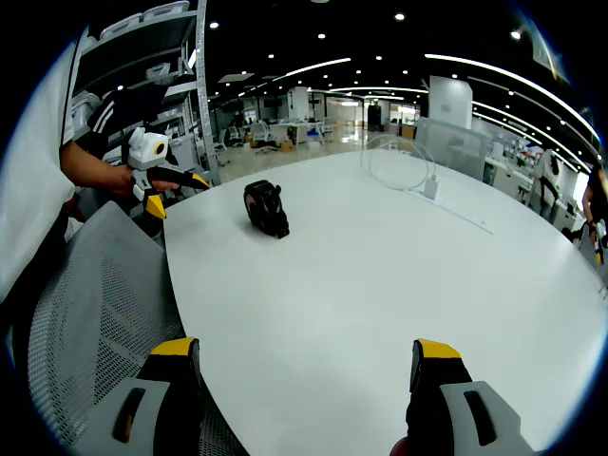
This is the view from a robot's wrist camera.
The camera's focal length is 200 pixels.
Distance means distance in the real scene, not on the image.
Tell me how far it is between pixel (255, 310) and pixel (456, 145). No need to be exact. 1.3 meters
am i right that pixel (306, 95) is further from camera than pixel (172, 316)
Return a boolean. True
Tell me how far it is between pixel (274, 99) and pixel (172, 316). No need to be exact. 6.4 meters
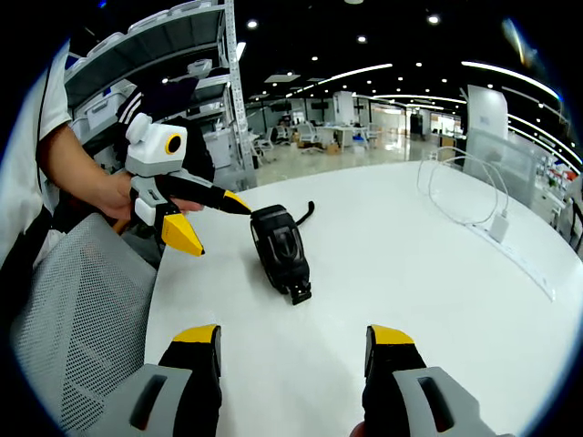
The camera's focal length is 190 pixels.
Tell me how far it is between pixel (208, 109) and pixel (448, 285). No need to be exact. 2.5 meters
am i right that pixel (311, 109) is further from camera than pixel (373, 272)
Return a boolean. True
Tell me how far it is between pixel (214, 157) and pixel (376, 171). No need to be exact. 1.0 meters
